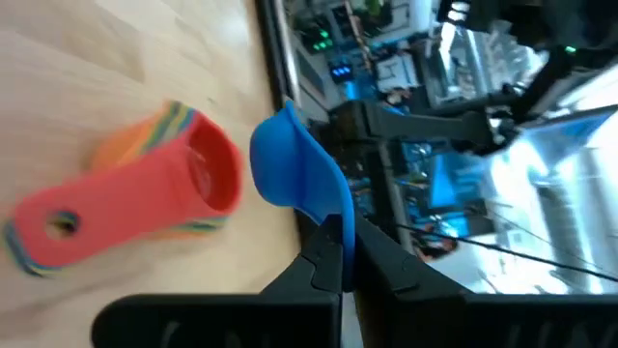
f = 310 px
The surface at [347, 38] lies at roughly 494.4 cm from the camera.
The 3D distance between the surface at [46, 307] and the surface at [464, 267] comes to 494.0 cm.
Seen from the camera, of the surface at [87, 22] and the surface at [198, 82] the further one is the surface at [198, 82].
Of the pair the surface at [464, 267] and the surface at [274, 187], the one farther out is the surface at [464, 267].
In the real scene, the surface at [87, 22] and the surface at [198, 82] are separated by 11.9 cm, point to point.
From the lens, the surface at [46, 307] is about 15.0 cm away.
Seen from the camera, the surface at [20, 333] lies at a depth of 13.9 cm.
